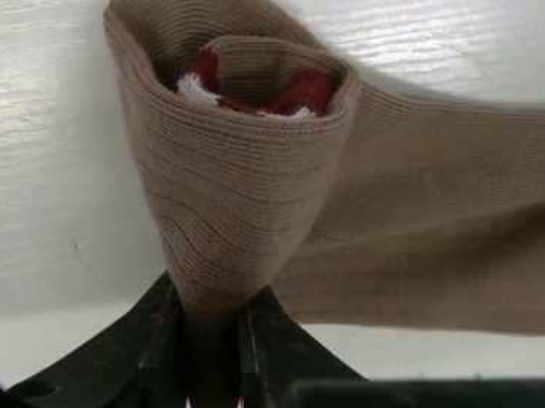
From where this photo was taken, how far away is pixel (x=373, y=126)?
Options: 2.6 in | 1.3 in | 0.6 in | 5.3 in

5.3 in

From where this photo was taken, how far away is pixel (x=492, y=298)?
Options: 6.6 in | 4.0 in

6.6 in

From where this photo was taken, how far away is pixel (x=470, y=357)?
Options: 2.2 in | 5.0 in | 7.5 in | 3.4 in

7.5 in

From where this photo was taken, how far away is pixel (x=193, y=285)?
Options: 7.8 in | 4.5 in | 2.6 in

4.5 in

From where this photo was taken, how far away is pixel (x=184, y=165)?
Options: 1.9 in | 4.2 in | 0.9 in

4.2 in

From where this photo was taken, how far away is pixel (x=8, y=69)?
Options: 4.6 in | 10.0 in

4.6 in

